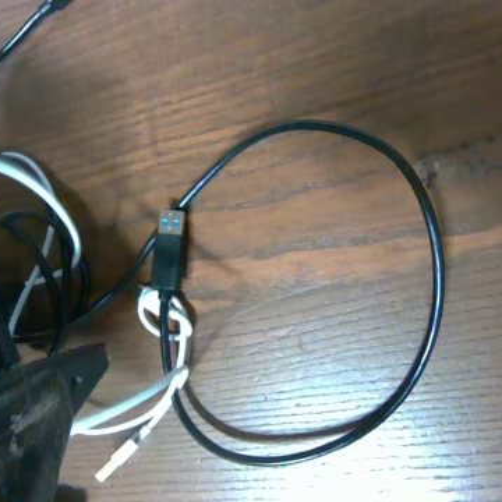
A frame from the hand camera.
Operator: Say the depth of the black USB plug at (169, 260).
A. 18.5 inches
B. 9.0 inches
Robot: B
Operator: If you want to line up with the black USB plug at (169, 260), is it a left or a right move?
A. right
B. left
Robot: B
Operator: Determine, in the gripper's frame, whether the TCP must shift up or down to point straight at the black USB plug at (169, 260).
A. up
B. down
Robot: B
